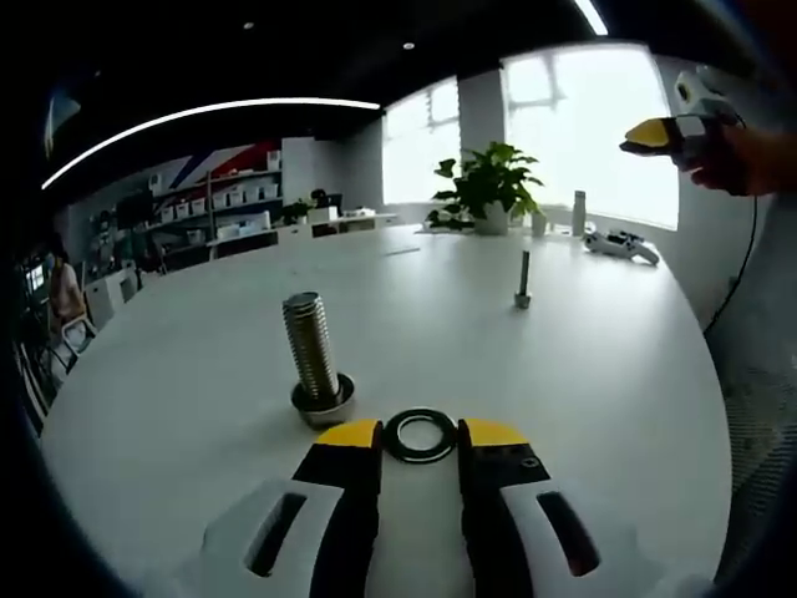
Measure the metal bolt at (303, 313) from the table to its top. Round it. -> 6 cm
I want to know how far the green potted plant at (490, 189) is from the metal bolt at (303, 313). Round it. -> 82 cm
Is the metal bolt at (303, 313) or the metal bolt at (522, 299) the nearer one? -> the metal bolt at (303, 313)
